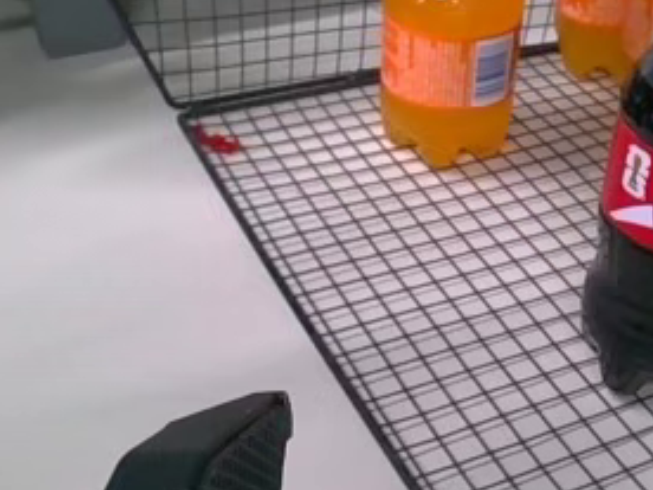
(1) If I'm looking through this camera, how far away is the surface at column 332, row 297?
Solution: Approximately 367 mm.
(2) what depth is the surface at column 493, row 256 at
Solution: Approximately 389 mm.
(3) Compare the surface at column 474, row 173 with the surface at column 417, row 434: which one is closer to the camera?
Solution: It looks like the surface at column 417, row 434 is nearer.
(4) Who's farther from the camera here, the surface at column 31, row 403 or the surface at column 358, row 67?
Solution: The surface at column 358, row 67 lies farther out.
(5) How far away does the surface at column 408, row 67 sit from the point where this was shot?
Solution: Depth: 416 mm.
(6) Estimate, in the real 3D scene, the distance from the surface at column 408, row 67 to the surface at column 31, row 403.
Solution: They're about 208 mm apart.
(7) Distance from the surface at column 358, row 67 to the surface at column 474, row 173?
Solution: They're about 113 mm apart.
